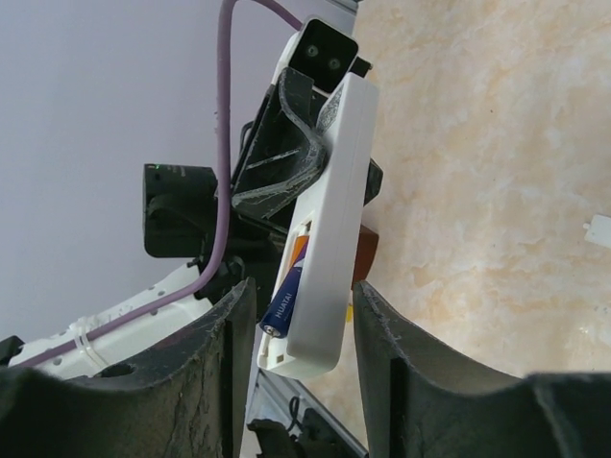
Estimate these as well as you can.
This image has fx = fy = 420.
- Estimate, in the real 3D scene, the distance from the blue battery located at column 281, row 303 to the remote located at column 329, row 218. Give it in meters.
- Approximately 0.039 m.
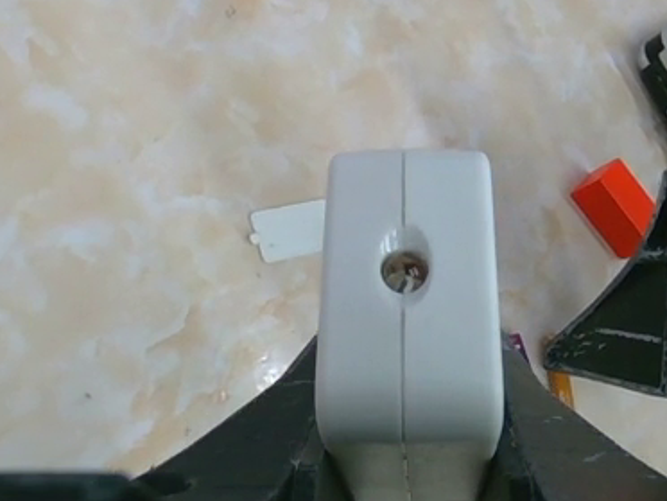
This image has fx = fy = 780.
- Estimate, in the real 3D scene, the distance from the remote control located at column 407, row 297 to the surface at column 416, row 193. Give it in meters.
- Approximately 0.013 m.
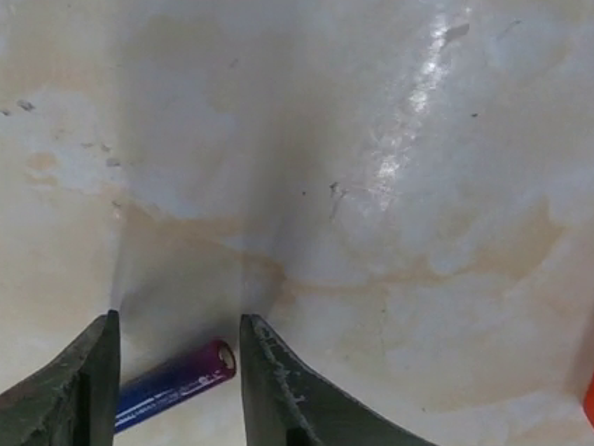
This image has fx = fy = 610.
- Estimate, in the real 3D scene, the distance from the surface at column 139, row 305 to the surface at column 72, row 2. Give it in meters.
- Approximately 0.071 m.
